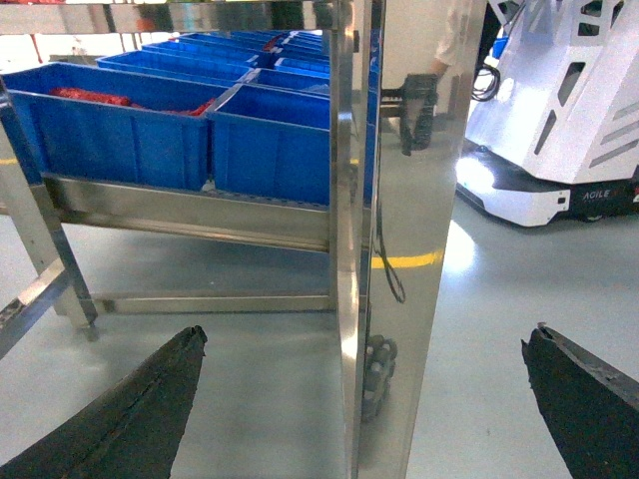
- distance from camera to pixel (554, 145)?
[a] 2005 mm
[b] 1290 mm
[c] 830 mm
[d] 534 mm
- b
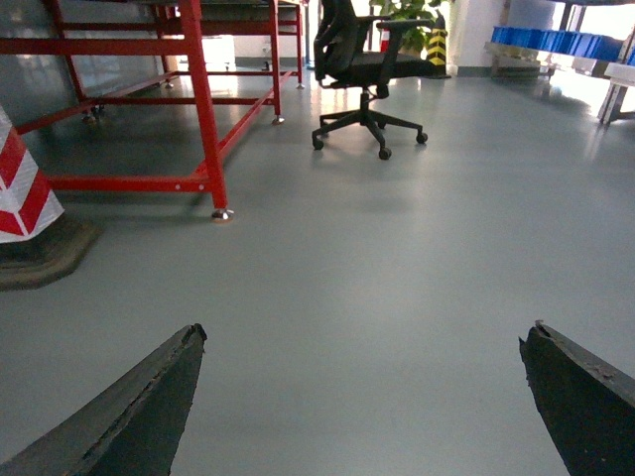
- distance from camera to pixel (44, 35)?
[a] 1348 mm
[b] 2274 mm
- b
